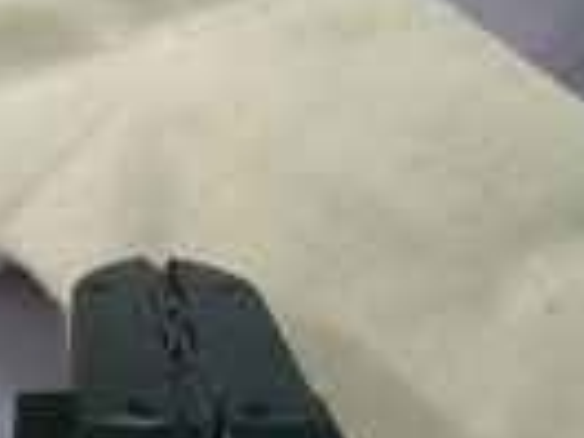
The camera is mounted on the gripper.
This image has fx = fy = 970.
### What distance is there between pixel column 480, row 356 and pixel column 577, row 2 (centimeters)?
9 centimeters

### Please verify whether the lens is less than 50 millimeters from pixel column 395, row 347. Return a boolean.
false

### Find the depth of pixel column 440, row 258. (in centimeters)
11 centimeters

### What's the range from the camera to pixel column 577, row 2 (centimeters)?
17 centimeters

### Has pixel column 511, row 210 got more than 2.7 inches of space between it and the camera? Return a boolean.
true

